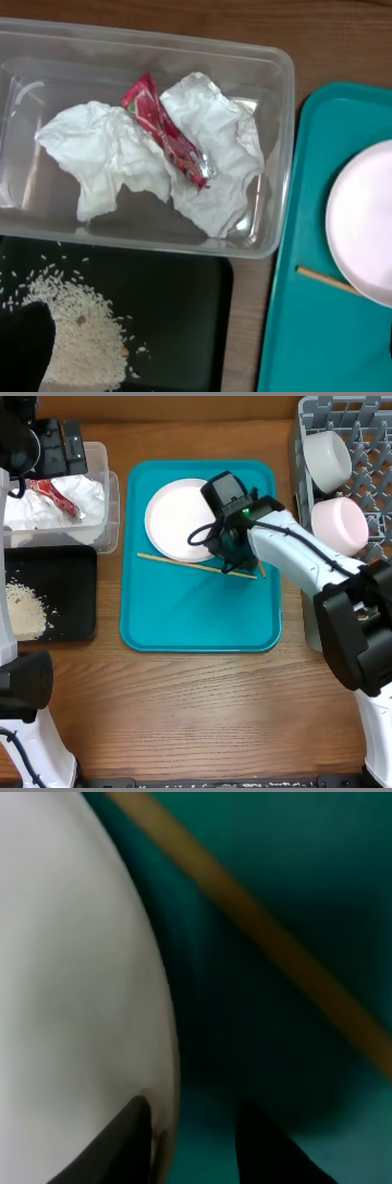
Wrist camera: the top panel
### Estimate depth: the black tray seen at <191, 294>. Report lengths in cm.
The camera is 39.4 centimetres from the black tray seen at <191, 294>.

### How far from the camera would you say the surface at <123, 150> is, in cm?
The depth is 38.3 centimetres.

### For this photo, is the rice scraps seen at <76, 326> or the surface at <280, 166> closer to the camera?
The surface at <280, 166> is in front.

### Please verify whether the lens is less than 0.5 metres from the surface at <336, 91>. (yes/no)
yes

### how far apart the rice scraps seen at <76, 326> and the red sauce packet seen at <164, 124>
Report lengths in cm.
approx 23.8 centimetres

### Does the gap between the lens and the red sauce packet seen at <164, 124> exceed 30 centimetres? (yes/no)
yes

